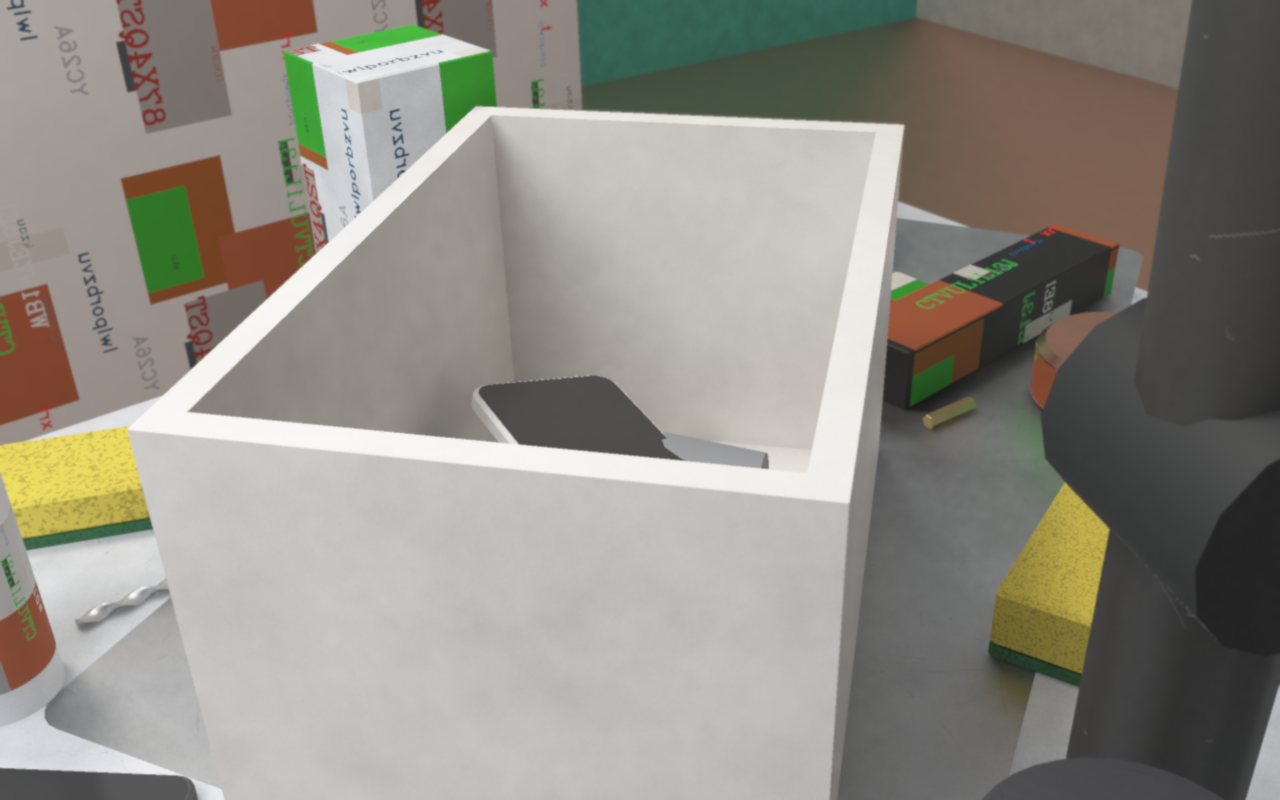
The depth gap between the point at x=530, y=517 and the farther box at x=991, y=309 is 37.0 centimeters.
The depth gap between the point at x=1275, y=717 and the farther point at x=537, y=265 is 14.7 centimeters.
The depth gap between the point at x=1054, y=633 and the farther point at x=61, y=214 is 49.3 centimeters.
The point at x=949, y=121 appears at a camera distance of 403.8 centimeters.
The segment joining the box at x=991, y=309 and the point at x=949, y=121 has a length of 350.9 centimeters.
